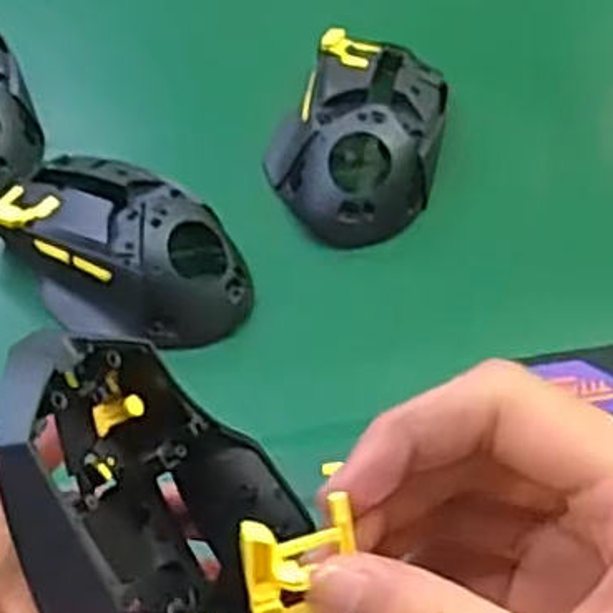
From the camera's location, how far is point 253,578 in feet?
0.707

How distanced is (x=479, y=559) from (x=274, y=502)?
5.8cm

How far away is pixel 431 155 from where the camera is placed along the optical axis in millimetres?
439

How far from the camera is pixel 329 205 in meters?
0.426

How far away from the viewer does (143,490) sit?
242mm

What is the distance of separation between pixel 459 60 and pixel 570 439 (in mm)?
670

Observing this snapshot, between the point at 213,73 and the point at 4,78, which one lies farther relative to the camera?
the point at 213,73

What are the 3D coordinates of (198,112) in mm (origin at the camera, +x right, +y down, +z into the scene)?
(-93, -162, 857)

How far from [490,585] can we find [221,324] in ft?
0.569

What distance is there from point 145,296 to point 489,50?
53.3 centimetres

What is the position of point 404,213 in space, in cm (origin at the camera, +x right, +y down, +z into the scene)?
(4.2, -3.9, 43.6)

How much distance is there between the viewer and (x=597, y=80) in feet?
2.657

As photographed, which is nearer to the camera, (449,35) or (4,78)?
(4,78)

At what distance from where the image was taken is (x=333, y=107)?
437 millimetres

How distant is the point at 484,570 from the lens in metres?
0.257

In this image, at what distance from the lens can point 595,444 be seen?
208 millimetres

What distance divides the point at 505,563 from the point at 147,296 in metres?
0.184

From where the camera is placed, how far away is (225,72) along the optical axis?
849 mm

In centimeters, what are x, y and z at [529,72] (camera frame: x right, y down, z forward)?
(17.7, -18.4, 82.2)
